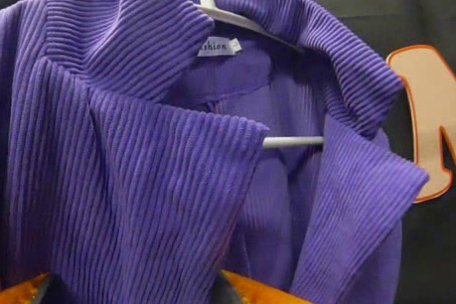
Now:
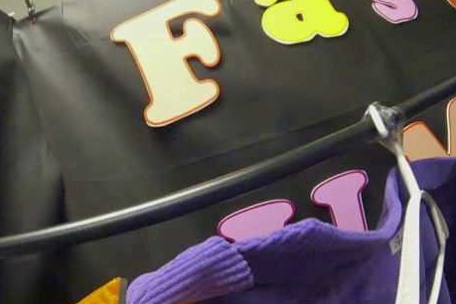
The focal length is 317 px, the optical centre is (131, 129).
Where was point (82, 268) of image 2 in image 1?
hidden
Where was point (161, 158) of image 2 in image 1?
hidden
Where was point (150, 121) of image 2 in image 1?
hidden
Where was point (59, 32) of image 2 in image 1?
out of view
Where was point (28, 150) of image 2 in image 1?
hidden
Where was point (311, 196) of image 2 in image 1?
hidden
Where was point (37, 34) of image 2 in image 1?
out of view
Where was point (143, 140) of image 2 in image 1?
hidden
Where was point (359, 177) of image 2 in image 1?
hidden
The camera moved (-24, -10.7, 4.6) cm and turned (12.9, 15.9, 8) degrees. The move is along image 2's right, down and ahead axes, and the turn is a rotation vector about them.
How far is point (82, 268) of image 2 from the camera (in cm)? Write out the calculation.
In image 1: hidden, so can't triangulate
Depth ≈ 53.7 cm
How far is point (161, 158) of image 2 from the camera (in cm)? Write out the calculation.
In image 1: hidden, so can't triangulate
Depth ≈ 60.6 cm
